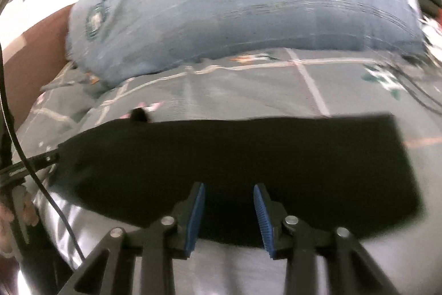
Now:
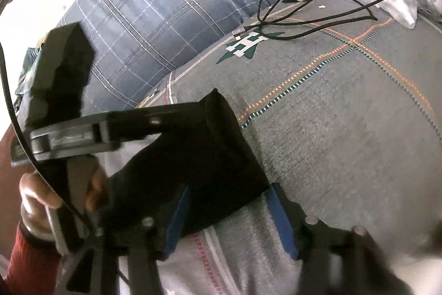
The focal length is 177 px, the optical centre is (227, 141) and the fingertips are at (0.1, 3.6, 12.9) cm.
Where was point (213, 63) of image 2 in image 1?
[357, 76]
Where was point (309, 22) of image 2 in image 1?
[432, 99]
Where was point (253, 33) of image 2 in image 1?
[390, 74]
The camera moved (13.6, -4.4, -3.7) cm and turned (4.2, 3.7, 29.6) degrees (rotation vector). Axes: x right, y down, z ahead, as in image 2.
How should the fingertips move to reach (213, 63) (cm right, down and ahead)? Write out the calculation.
In image 1: (357, 76)
Lens distortion: too large to triangulate
Estimated depth ≈ 25.7 cm
Right of the camera ≈ -2.2 cm
Down from the camera ≈ -12.2 cm
From the fingertips = (right, down, depth) - fingertips = (-2.2, -12.2, 25.7) - (0.1, 3.6, 12.9) = (-2.3, -15.8, 12.8) cm
Between the fingers? no
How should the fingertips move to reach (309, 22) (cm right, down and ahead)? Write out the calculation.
In image 1: (432, 99)
Lens distortion: too large to triangulate
Estimated depth ≈ 19.1 cm
Right of the camera ≈ 11.8 cm
Down from the camera ≈ -17.2 cm
From the fingertips = (right, down, depth) - fingertips = (11.8, -17.2, 19.1) - (0.1, 3.6, 12.9) = (11.7, -20.8, 6.2) cm
Between the fingers? no
